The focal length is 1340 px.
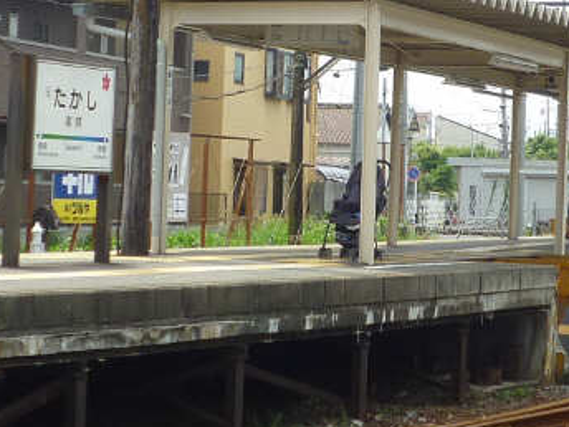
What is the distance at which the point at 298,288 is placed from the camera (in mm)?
11868

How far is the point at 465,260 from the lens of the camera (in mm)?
16293

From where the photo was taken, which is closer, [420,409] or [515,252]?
[420,409]

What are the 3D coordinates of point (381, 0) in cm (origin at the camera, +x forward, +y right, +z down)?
(1397, 102, -224)

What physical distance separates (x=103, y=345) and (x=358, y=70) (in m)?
21.3

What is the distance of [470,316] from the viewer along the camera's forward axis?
14.7 metres

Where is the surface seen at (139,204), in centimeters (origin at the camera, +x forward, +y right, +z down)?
(1487, -159, -10)

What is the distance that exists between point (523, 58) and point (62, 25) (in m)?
21.0

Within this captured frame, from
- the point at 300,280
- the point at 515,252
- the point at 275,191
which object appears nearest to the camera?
the point at 300,280

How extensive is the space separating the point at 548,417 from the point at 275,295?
11.1 feet

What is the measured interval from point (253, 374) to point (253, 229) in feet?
60.6

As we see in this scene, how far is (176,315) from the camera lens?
10695 millimetres

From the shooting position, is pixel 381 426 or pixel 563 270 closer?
pixel 563 270

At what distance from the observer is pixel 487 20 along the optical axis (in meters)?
15.8

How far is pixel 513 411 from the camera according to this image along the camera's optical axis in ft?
45.2

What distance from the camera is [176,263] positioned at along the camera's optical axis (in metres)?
13.9

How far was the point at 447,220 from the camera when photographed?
5000cm

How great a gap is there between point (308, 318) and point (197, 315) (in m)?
1.41

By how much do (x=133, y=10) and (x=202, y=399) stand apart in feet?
14.2

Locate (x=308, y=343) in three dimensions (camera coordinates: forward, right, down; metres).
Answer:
(15.94, 0.29, 1.53)

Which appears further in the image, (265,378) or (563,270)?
(265,378)

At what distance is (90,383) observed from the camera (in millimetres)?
13222

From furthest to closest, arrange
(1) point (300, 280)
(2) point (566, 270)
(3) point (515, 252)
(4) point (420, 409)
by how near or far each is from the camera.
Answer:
(3) point (515, 252) → (4) point (420, 409) → (1) point (300, 280) → (2) point (566, 270)
